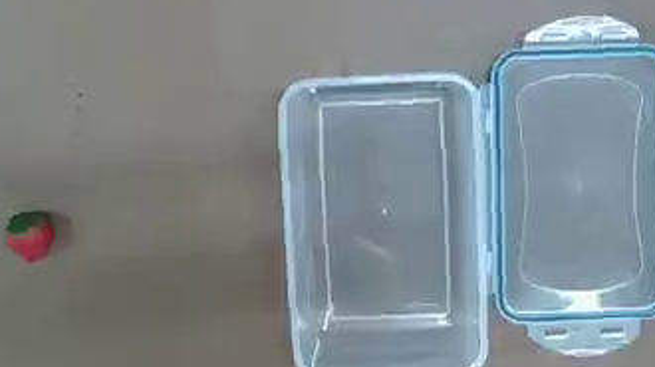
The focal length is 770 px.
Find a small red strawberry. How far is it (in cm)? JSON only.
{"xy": [30, 231], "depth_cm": 54.3}
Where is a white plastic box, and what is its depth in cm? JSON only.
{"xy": [542, 187], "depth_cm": 56.0}
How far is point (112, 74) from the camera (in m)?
0.55
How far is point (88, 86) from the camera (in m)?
0.56
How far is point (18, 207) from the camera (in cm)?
56.4
